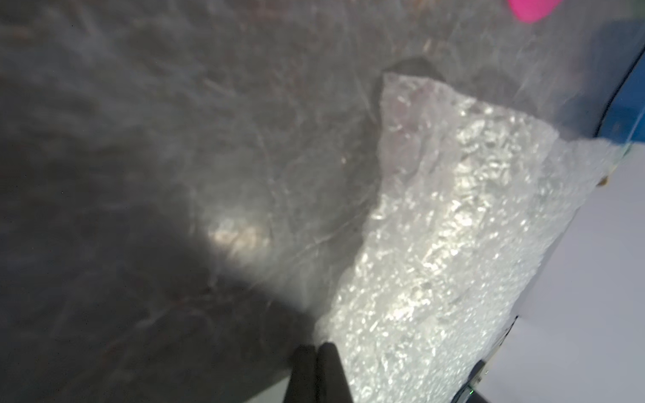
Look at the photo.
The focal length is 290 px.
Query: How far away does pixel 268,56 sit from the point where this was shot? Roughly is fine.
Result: 0.05 meters
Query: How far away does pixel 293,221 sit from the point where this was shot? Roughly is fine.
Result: 0.07 meters
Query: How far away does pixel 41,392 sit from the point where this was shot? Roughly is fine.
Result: 0.04 meters
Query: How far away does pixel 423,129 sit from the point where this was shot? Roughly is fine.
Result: 0.08 meters
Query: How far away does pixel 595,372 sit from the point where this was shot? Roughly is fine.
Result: 0.63 meters
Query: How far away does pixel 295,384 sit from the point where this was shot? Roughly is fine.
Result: 0.07 meters
